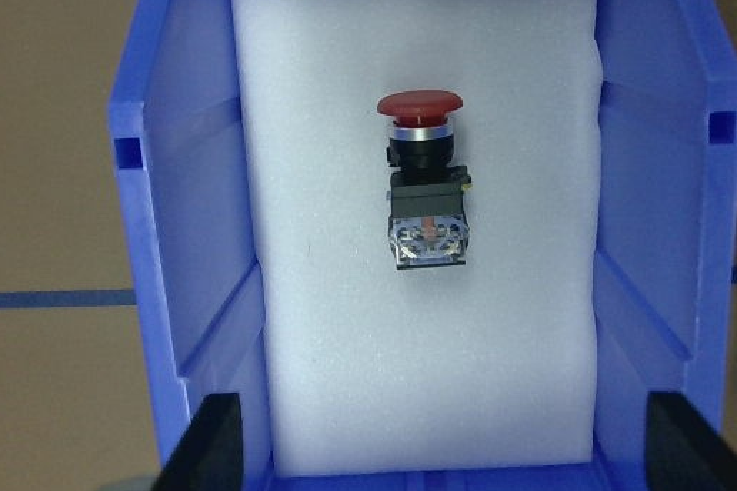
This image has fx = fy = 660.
- How far does the arm still need to advance before the fingertips are even with the red button at (x=420, y=107)? Tell me briefly.
- Still 131 mm.
- Could you tell me the side and height adjustment to line the gripper up with the red button at (x=420, y=107)? Tell me briefly.
- 4 mm left and 69 mm up in the tool frame.
